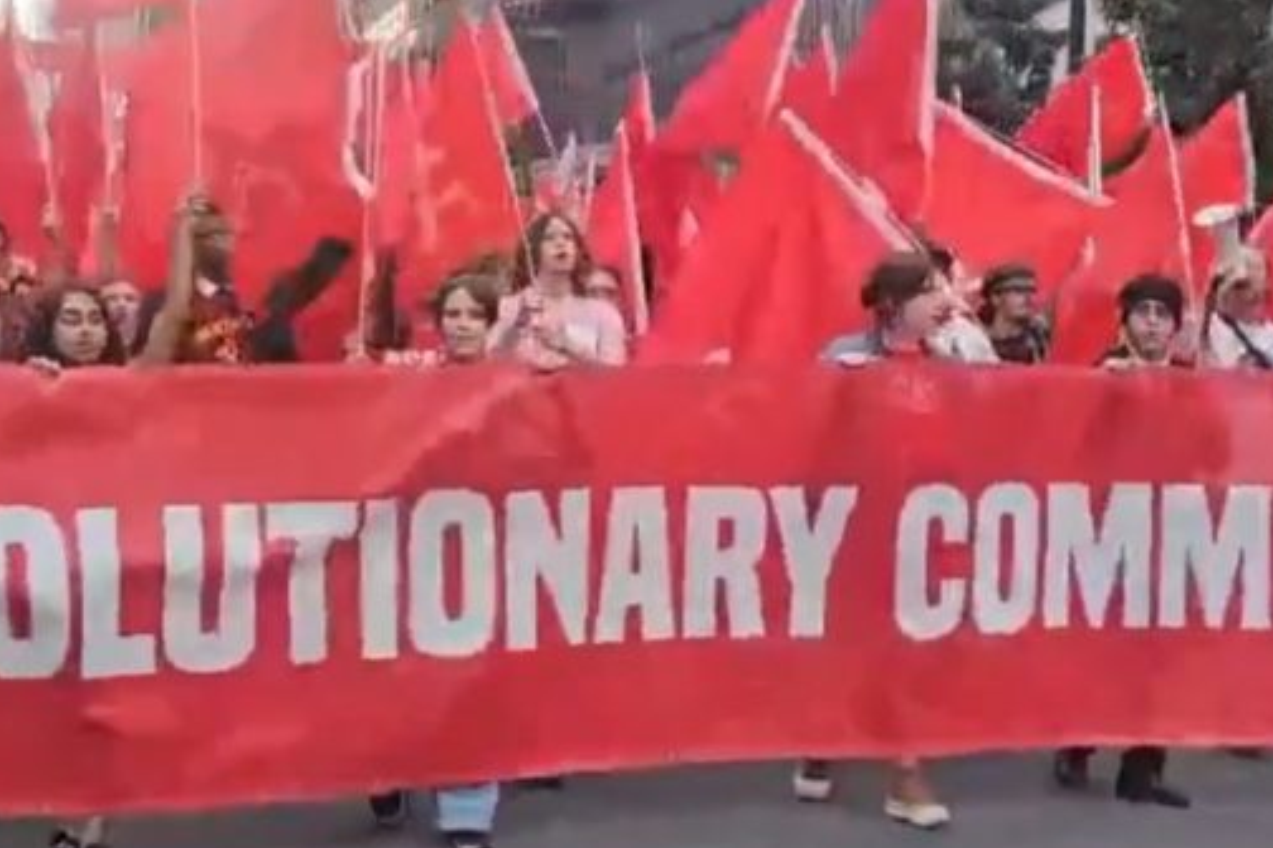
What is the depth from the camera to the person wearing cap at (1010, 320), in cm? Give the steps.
Edges: (998, 266), (1028, 365)
True span across the view ≈ 33.4 cm
Span in pixels = √((1028 - 998)² + (365 - 266)²) = 103 px
Focal length ≈ 2330 px
Distance from the camera = focal length × true span / span in pixels = 2330 × 33.4 / 103 = 755.6 cm
